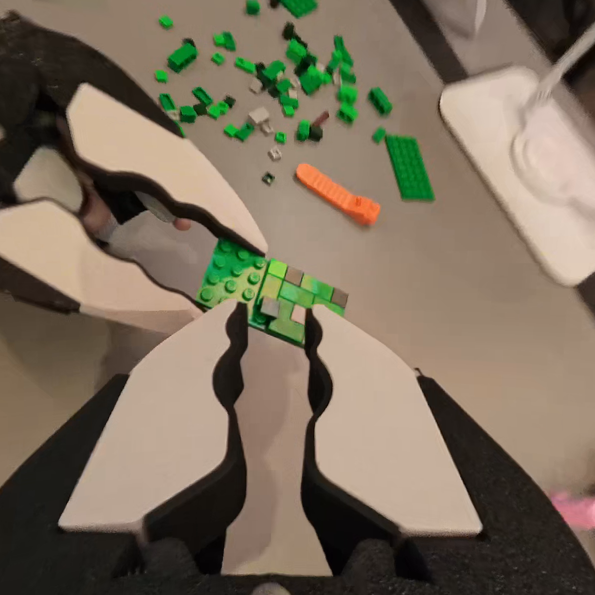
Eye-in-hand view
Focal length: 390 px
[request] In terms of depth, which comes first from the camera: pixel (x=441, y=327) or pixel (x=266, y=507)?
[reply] Pixel (x=266, y=507).
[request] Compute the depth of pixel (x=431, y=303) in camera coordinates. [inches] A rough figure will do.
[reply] Approximately 13 inches.
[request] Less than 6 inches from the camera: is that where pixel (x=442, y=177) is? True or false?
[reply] False.
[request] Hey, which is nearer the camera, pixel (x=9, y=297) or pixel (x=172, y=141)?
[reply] Pixel (x=172, y=141).
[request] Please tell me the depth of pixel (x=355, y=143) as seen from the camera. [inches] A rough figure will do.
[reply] Approximately 14 inches.
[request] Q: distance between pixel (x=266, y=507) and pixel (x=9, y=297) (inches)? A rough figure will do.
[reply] Approximately 7 inches.
